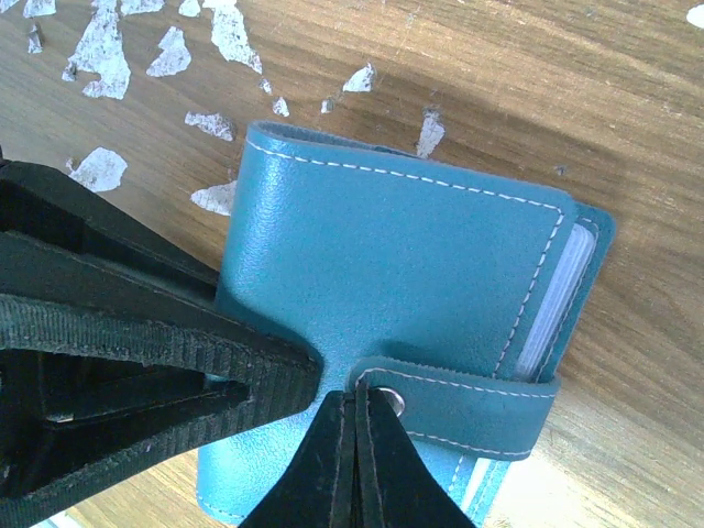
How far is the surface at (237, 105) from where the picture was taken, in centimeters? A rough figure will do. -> 13 centimeters
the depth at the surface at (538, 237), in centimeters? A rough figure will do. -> 8 centimeters
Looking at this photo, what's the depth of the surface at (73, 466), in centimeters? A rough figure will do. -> 9 centimeters
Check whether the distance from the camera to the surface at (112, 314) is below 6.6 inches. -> Yes
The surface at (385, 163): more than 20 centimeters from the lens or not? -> No
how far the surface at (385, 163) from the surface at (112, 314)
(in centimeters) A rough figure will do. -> 6 centimeters
